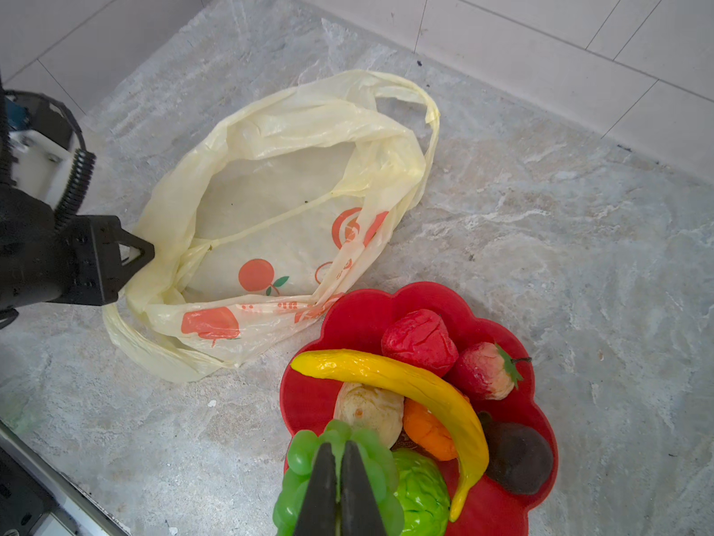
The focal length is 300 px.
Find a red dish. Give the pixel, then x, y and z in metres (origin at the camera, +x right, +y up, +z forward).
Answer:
(361, 320), at (0.004, -0.054, 0.324)

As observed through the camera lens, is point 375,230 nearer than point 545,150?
Yes

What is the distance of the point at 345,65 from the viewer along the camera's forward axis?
516 mm

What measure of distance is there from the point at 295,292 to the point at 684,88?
554 mm

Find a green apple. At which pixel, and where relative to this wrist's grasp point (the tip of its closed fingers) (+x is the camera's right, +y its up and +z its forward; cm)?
(421,492), offset (5.8, -11.8, 15.0)

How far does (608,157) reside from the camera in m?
0.472

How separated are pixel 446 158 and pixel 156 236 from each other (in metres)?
0.390

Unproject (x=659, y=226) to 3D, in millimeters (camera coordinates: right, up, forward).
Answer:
(408, 52, 434)

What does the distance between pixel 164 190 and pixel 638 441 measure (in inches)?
22.16

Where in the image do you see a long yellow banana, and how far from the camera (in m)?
(404,384), 0.254 m

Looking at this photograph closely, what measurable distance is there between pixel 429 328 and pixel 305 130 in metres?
0.225

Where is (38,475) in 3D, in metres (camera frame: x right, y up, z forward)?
(-0.325, -0.196, 0.276)

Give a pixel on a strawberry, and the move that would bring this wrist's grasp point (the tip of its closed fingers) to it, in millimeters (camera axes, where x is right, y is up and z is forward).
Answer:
(484, 372), offset (123, -36, 192)

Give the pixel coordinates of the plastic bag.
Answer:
[277, 209]

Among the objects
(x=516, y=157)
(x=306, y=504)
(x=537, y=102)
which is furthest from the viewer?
(x=537, y=102)

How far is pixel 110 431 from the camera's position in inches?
11.75

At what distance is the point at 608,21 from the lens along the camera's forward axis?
1.345 ft

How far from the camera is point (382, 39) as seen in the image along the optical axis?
54.1 centimetres

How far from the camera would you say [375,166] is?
37.8cm

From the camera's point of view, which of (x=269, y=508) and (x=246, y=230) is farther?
(x=246, y=230)

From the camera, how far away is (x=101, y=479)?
11.10 inches

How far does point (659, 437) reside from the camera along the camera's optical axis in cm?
33.4
